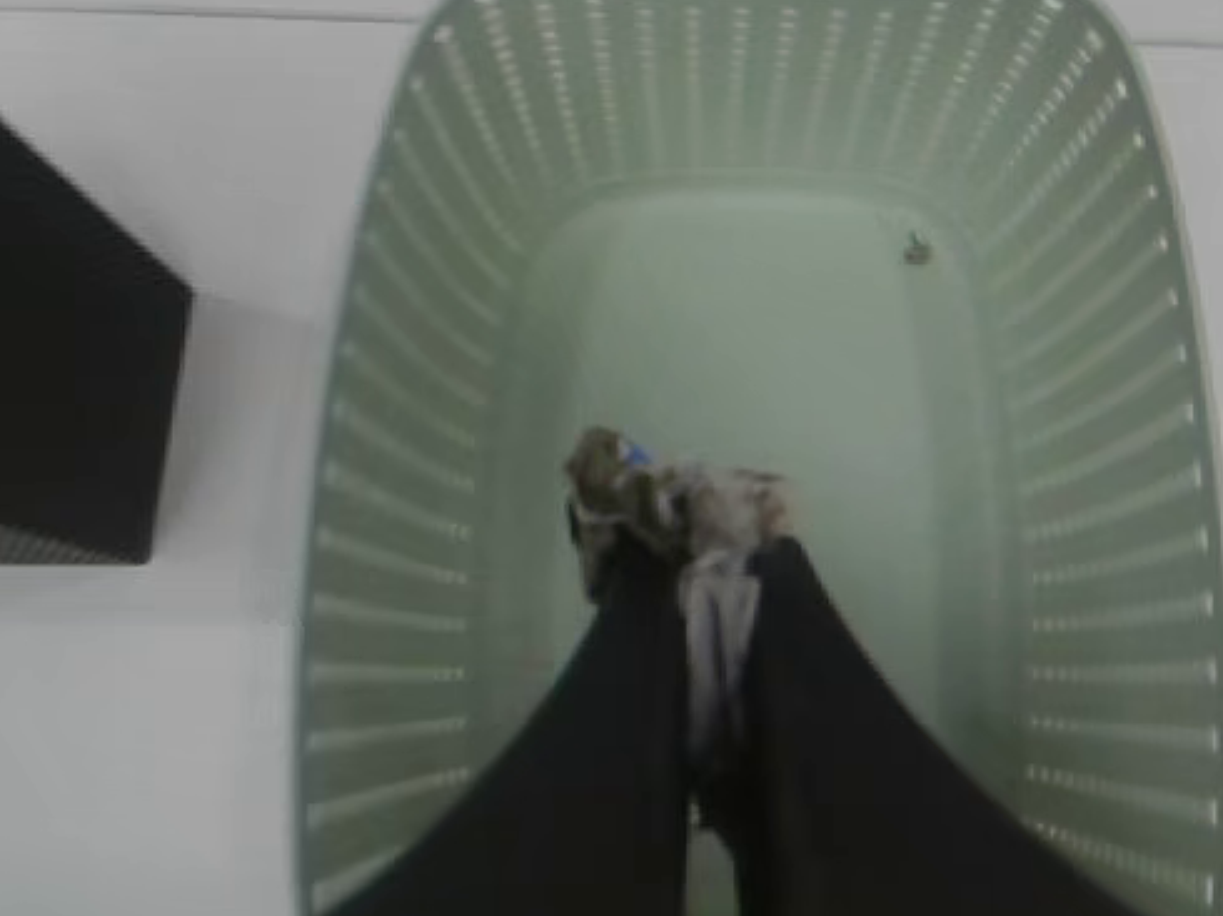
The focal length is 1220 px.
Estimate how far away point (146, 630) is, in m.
0.286
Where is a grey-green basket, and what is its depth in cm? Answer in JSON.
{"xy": [418, 340], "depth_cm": 25.4}
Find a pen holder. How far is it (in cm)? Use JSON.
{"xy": [28, 340], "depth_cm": 23.3}
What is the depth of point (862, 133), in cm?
30.1
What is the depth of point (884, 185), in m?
0.318
